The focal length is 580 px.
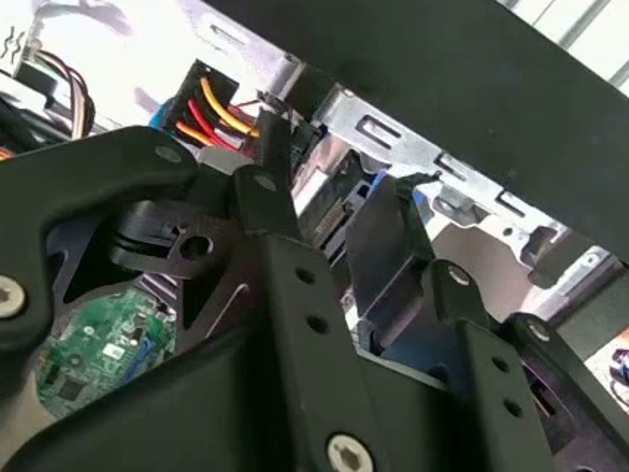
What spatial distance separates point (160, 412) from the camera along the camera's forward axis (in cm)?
6.6

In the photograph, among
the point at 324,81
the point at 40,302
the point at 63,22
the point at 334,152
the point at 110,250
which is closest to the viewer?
the point at 40,302

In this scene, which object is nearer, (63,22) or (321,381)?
(321,381)

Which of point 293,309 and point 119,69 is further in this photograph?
point 119,69

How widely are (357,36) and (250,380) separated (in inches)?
3.54

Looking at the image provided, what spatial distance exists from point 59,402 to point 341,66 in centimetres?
38.9

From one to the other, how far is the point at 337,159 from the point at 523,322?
83mm

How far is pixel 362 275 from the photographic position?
0.467 ft

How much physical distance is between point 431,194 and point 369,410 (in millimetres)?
112

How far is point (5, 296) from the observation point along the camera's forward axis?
67 mm

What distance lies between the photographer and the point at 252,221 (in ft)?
0.34

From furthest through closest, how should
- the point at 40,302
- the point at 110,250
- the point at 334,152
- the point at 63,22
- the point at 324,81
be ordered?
the point at 63,22, the point at 334,152, the point at 324,81, the point at 110,250, the point at 40,302

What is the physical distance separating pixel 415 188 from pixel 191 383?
0.12 m

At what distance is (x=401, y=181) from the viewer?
0.15 m

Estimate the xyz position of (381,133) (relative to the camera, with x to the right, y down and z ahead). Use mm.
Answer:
(17, -27, 153)

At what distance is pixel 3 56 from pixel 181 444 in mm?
240

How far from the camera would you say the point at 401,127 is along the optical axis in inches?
5.97

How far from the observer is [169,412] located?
0.07 m

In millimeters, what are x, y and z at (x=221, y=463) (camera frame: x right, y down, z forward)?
(-10, 25, 65)

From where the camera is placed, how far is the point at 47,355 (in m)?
0.40

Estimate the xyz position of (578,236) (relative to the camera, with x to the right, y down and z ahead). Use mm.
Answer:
(77, 0, 173)

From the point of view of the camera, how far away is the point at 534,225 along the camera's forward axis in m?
0.17
